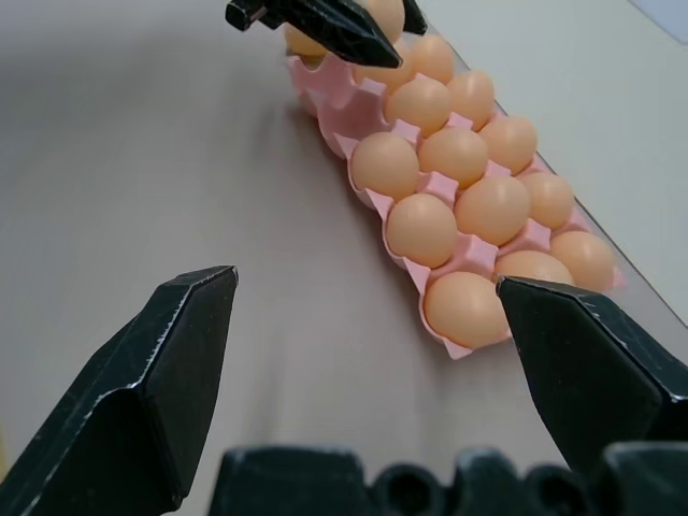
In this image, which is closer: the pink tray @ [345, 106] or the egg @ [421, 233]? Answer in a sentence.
Of the two, the pink tray @ [345, 106] and the egg @ [421, 233], the one nearest the camera is the egg.
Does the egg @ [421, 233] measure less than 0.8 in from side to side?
No
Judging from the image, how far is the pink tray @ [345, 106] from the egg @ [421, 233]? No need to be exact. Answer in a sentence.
Measured in 3D, the distance from the pink tray @ [345, 106] to the egg @ [421, 233] is 5 in.
